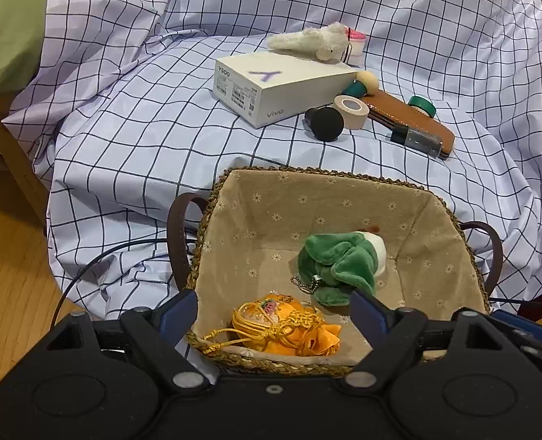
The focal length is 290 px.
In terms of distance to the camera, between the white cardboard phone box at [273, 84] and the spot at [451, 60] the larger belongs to the spot at [451, 60].
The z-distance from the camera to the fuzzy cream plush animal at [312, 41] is 34 centimeters.
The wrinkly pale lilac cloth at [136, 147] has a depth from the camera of 29 centimeters.
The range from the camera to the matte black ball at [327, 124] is 32 centimeters.
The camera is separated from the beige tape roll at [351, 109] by 36 centimeters.
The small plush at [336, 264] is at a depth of 27 centimeters.
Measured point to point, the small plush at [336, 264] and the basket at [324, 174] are 9 centimeters apart.
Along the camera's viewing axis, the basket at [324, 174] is 29 centimeters out.
